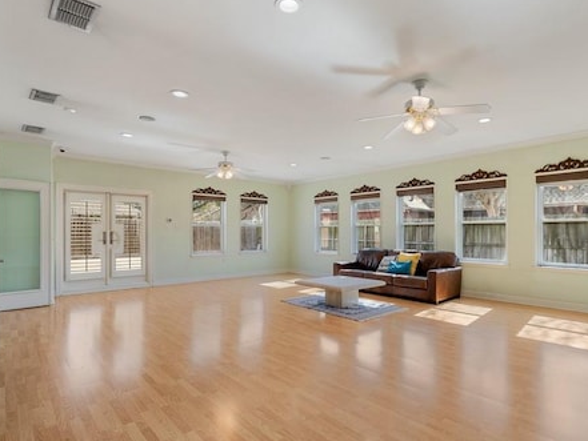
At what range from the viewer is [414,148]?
638cm

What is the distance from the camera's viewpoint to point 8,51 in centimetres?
319

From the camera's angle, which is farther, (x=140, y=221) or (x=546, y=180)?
(x=140, y=221)

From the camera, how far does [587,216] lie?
17.1ft

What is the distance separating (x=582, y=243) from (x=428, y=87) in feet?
12.7

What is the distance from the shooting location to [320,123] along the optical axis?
4.92 meters

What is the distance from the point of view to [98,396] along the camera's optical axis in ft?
8.96

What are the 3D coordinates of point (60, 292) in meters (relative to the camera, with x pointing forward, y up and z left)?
(6.99, -1.36, 4.34)

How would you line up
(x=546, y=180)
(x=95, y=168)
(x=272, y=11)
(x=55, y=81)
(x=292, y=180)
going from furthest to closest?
1. (x=292, y=180)
2. (x=95, y=168)
3. (x=546, y=180)
4. (x=55, y=81)
5. (x=272, y=11)

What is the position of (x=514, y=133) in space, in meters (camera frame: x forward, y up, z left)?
(5.31, 1.30, -3.34)

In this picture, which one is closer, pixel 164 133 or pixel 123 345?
pixel 123 345

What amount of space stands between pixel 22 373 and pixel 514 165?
23.1ft

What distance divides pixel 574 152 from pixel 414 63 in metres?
3.88

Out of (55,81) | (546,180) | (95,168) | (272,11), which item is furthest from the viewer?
(95,168)

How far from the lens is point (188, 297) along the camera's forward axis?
21.9 ft

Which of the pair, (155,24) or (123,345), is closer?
(155,24)

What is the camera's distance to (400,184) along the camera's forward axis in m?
7.73

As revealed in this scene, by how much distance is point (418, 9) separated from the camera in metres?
2.42

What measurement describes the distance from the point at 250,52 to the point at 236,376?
2706 mm

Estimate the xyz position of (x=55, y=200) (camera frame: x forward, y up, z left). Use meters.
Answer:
(7.05, 0.36, 4.42)

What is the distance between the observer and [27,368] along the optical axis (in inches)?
131

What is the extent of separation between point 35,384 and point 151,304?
3162mm

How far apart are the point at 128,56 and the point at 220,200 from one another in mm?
6143
